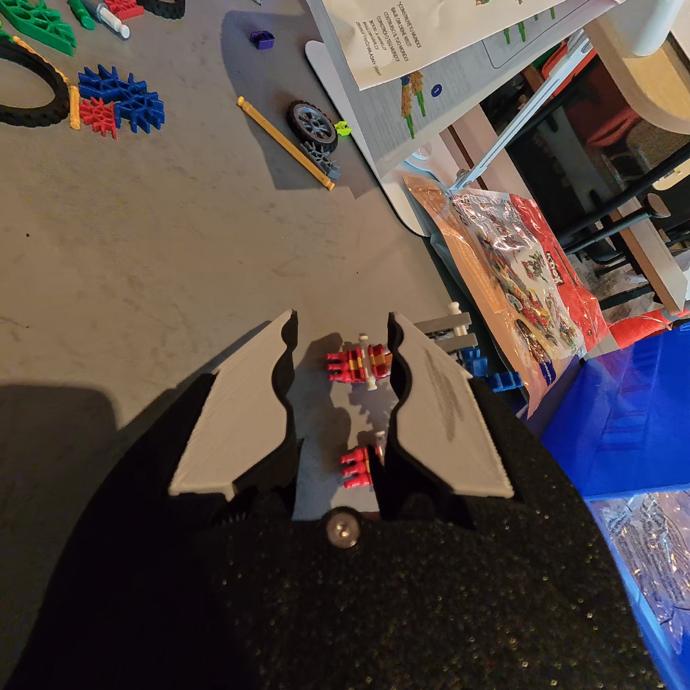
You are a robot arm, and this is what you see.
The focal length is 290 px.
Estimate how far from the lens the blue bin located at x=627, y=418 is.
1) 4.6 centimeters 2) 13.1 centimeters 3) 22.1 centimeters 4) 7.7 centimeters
3
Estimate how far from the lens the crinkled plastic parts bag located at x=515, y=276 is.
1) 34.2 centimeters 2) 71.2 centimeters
1
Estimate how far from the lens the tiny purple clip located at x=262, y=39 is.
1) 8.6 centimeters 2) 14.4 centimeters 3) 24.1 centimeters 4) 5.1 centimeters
3
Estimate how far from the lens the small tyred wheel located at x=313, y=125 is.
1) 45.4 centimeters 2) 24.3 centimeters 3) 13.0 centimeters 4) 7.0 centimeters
2
